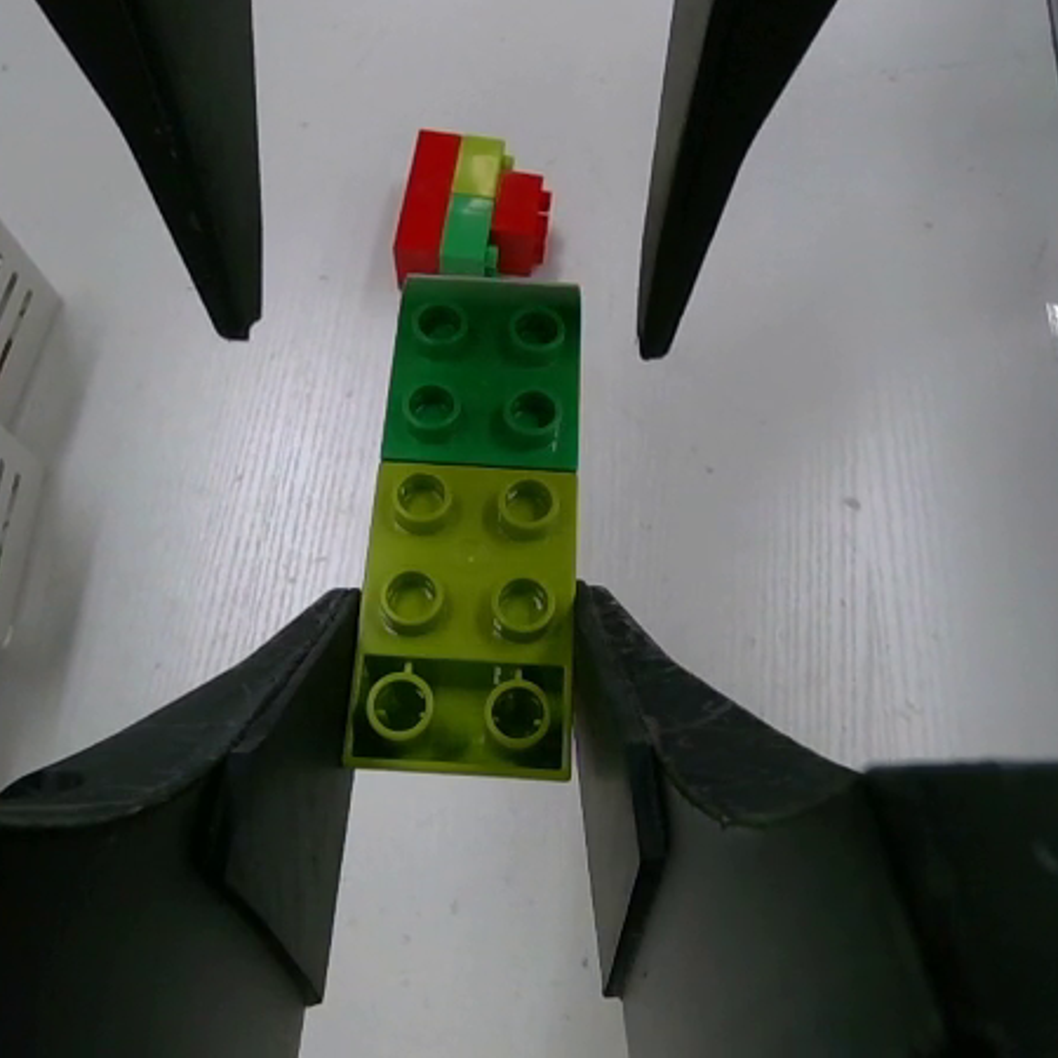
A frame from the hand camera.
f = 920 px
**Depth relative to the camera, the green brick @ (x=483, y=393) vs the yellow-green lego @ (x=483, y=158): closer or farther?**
closer

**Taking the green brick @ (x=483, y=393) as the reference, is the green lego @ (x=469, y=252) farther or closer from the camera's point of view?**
farther

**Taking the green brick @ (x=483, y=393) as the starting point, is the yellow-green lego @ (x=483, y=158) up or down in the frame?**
up

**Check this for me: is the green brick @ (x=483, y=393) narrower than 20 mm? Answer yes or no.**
no

